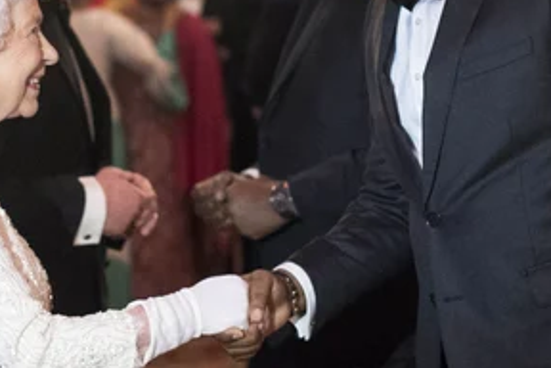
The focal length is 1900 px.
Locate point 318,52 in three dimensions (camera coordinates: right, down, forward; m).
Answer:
(0.10, -0.30, 4.35)

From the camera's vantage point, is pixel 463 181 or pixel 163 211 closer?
pixel 463 181

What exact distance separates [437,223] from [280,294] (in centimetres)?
40

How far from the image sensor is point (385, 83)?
3225mm

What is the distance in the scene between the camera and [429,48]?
123 inches

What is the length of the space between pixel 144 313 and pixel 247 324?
350 mm

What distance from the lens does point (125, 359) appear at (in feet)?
8.77

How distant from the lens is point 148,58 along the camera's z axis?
27.9 feet

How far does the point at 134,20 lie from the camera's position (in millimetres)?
9285

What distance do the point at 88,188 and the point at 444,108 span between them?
3.48ft

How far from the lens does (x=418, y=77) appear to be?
314cm

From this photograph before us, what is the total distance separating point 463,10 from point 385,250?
0.72 metres

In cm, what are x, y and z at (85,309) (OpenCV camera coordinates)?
(-41, 27, 403)

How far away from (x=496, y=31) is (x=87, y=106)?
4.35 feet

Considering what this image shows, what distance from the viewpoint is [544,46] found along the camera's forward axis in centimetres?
294

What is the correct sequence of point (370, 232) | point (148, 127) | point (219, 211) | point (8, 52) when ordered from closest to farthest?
point (8, 52) < point (370, 232) < point (219, 211) < point (148, 127)

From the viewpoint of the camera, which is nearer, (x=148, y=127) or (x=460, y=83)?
(x=460, y=83)

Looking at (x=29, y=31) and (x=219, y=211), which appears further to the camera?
(x=219, y=211)

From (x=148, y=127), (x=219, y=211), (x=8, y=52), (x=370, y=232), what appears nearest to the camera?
(x=8, y=52)

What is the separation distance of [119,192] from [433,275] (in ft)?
3.11

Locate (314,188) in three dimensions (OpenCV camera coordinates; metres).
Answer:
(0.09, 0.01, 4.23)

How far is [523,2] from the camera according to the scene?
117 inches

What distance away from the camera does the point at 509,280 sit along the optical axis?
297 centimetres
